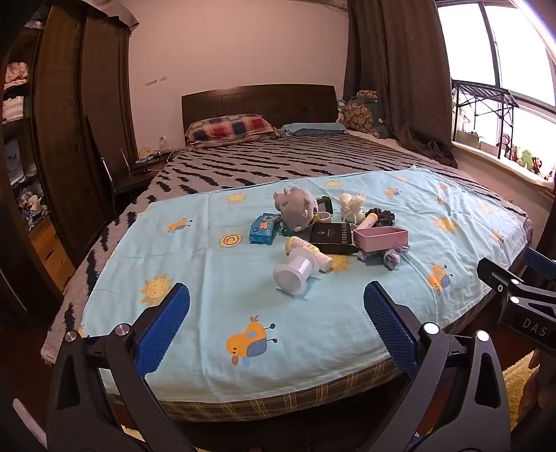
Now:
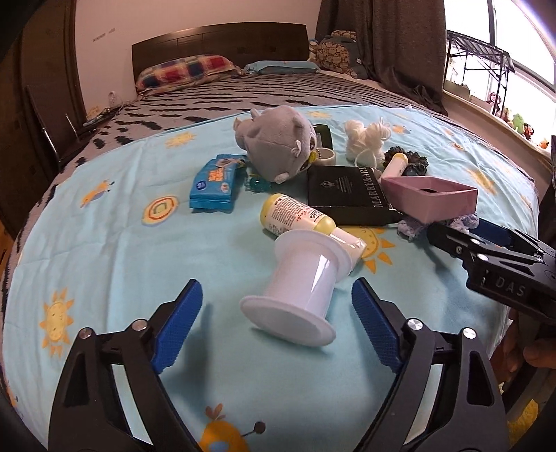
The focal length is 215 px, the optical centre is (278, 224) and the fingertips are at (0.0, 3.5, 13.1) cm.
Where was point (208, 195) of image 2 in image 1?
[259, 235]
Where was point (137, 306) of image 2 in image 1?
[220, 280]
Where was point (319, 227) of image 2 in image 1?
[310, 250]
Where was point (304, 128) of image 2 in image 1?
[310, 203]
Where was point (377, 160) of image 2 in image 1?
[357, 218]
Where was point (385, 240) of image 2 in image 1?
[347, 260]
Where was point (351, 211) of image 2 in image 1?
[331, 246]
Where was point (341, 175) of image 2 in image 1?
[330, 227]
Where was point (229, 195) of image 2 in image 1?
[270, 236]
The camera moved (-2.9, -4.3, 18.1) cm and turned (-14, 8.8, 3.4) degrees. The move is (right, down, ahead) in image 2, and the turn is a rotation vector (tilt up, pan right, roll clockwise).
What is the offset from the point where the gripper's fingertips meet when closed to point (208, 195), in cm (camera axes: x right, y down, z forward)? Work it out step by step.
In image 1: (259, 235)
Lens distortion: too large to triangulate
Depth by eye ≈ 18.7 cm
Right of the camera ≈ -6.3 cm
Down from the camera ≈ -2.6 cm
From the fingertips = (right, down, depth) − fingertips = (-6.3, -2.6, 18.7) − (0.0, 3.5, 13.1) = (-6.3, -6.1, 5.6) cm
Between the fingers? no
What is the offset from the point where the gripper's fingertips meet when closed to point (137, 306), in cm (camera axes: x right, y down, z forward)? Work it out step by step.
In image 1: (220, 280)
Lens distortion: too large to triangulate
Depth by eye ≈ 12.1 cm
Right of the camera ≈ -10.1 cm
Down from the camera ≈ 5.9 cm
From the fingertips = (right, down, depth) − fingertips = (-10.1, 5.9, 12.1) − (0.0, 3.5, 13.1) = (-10.1, 2.4, -1.0) cm
Between the fingers? no
